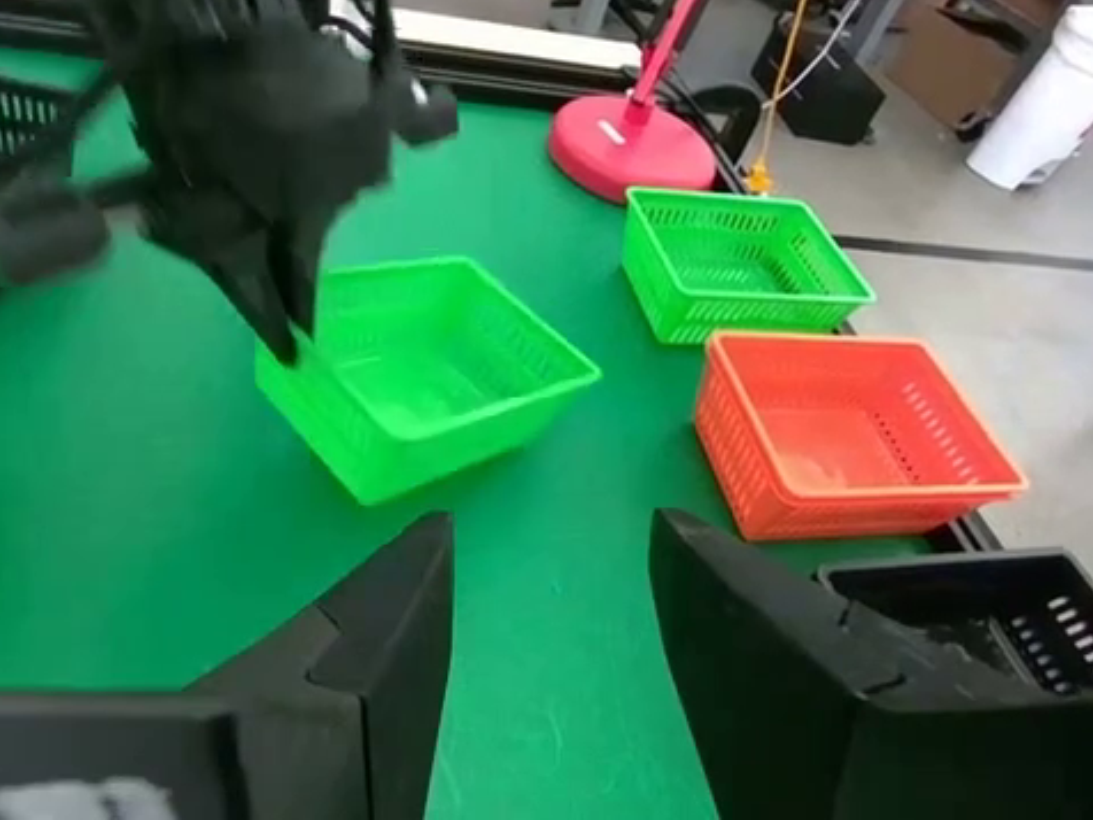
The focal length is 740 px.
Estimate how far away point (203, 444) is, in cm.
36.8
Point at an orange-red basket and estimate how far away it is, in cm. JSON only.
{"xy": [846, 437], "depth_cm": 46.6}
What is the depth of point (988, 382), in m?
2.08
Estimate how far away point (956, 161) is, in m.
3.07
